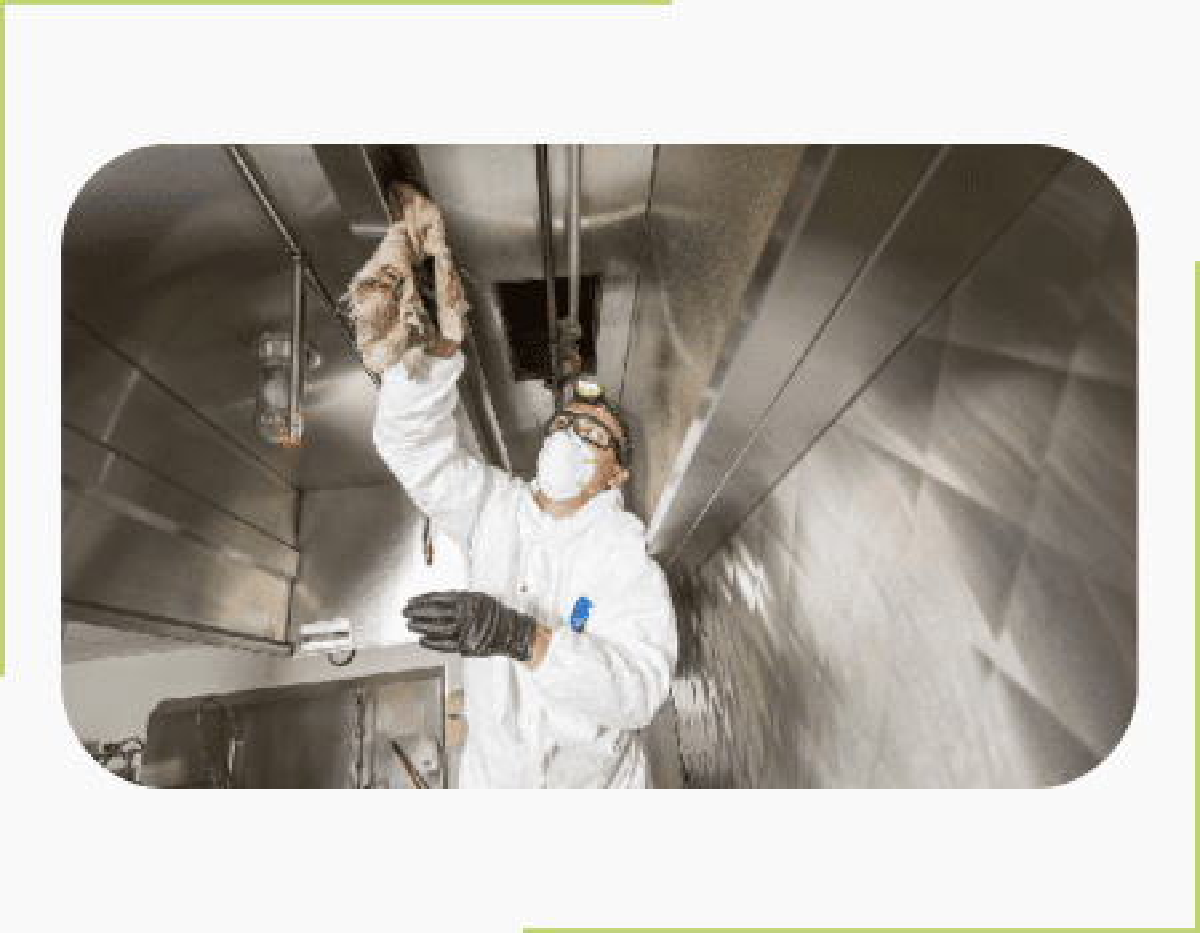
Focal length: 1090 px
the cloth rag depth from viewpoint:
7 feet
